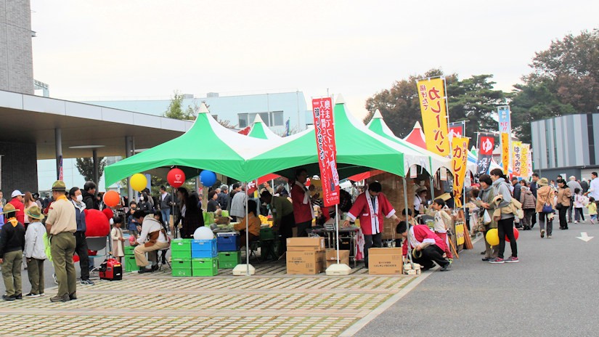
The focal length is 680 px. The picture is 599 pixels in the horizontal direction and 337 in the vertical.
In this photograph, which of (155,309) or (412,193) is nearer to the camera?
(155,309)

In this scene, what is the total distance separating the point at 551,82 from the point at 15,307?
62.5m

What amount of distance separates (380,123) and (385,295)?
8251 mm

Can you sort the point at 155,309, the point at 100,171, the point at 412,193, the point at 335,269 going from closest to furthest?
1. the point at 155,309
2. the point at 335,269
3. the point at 412,193
4. the point at 100,171

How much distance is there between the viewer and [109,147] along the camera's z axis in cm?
3409

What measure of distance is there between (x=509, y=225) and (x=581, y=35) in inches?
2255

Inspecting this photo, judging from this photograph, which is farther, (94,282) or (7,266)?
(94,282)

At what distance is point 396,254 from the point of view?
12.0 meters

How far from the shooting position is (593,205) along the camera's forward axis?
24375mm

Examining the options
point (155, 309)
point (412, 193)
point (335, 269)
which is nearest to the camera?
point (155, 309)

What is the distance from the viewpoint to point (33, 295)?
11023 mm

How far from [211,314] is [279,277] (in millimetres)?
3758

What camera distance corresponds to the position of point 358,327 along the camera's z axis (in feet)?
23.8

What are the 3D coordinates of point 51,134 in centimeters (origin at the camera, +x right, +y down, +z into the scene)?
(-978, -133, 2666)

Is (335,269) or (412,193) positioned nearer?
(335,269)

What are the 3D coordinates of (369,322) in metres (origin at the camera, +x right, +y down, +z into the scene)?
(0.78, 1.71, 7.53)

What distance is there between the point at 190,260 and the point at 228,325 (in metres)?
5.30

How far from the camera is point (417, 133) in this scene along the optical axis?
21.1 meters

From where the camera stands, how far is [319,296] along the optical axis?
971 cm

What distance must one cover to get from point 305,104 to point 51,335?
5192 cm

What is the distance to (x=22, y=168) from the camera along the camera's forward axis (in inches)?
1136

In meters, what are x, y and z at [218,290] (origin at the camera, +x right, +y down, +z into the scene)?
(-1.31, 1.96, 10.89)

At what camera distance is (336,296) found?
9602 millimetres
